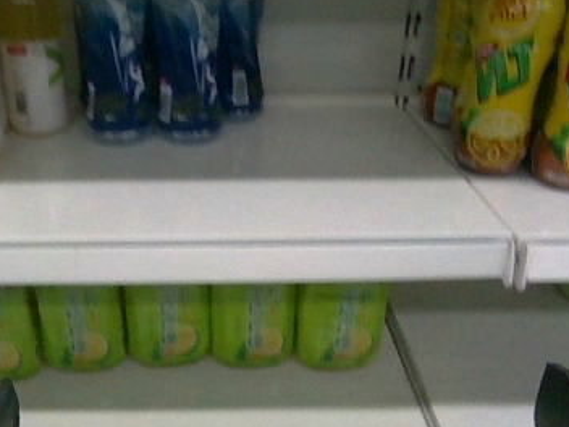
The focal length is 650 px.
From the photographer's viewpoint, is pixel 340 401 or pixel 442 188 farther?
pixel 340 401

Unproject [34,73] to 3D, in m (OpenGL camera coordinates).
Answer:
(-0.256, 0.144, -0.647)

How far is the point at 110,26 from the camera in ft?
2.018

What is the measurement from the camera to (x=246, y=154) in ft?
2.154

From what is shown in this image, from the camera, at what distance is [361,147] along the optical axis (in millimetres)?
690

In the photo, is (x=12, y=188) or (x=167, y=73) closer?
(x=12, y=188)

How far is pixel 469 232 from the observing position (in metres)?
0.530

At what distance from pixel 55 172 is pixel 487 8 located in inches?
16.19

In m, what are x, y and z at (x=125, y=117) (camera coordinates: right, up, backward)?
(-0.163, 0.099, -0.654)

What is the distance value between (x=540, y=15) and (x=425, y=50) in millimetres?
239

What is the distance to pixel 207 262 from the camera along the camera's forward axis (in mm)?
498

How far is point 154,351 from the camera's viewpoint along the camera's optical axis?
28.24 inches

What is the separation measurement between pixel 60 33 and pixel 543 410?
69.0 centimetres

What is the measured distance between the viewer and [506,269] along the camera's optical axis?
20.80 inches

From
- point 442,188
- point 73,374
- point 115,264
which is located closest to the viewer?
point 115,264

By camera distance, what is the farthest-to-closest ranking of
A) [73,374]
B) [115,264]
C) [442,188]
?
[73,374] > [442,188] > [115,264]

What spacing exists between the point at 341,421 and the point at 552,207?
30.1 cm

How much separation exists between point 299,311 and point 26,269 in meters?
0.332

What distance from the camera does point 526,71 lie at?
58.5cm

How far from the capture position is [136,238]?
0.493 meters

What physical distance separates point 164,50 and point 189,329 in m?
0.300

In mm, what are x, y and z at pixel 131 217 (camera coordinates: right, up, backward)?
(-126, -3, -523)

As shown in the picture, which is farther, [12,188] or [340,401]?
[340,401]
